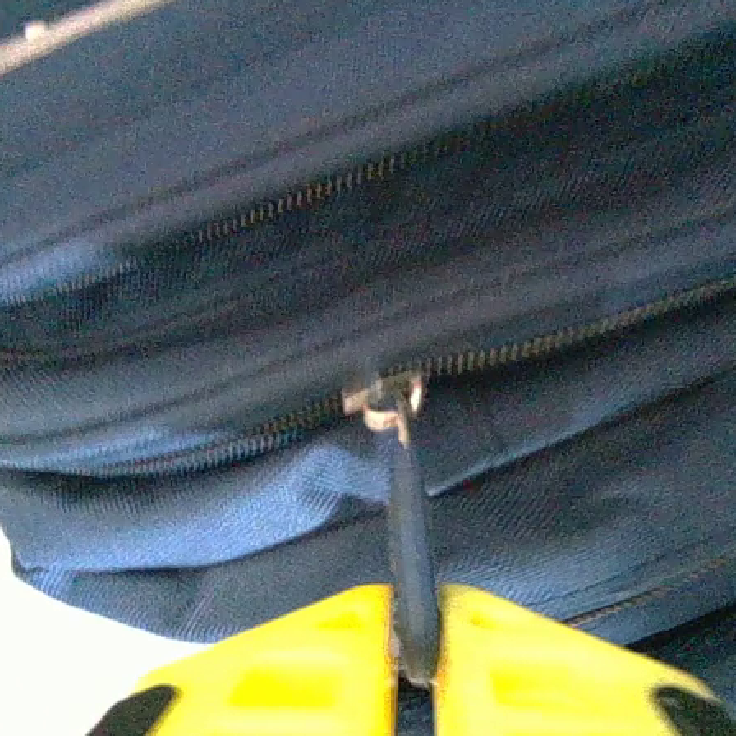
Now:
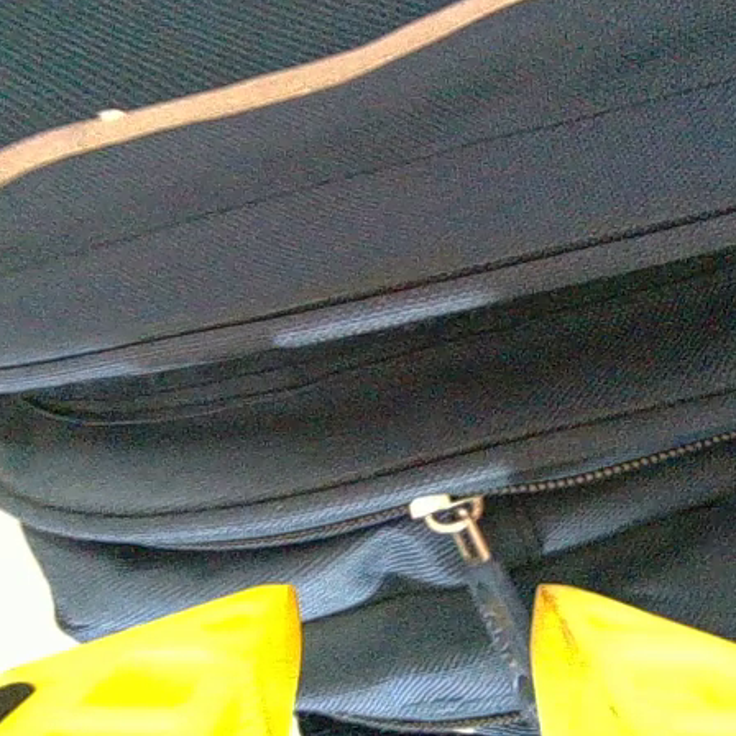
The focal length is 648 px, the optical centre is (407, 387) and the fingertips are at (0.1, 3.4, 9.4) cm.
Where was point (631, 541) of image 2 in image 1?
[614, 430]
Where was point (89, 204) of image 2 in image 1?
[19, 119]
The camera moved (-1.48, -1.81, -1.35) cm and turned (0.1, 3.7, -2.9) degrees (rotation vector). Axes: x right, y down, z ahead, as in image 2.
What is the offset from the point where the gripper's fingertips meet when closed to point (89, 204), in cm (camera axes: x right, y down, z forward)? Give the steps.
In image 1: (19, 119)
Lens distortion: small
With the camera's turn undone = (19, 119) rotated by (-0.1, -3.7, 2.9) degrees = (-25, 88)
Shift in y = 88 - 204 = -116 px
Pixels from centre = 88 - 387 = -299 px
Depth = (focal length * move down - pixels from centre * move ahead) / shift = (648 * (-1.81) - (-299) * (-1.35)) / (-116) = (-1172.88 - 403.65) / (-116) = -1576.53 / (-116) = 13.6 cm
Right of the camera = (x - centre x) * depth / focal length = (89 - 407) * 13.6 / 648 = -6.7 cm
Down from the camera = (y - centre y) * depth / focal length = (204 - 387) * 13.6 / 648 = -3.8 cm
Offset = (right, down, depth) - fingertips = (-6.7, -3.8, 13.6) - (0.1, 3.4, 9.4) = (-6.8, -7.2, 4.2) cm
Between the fingers? no
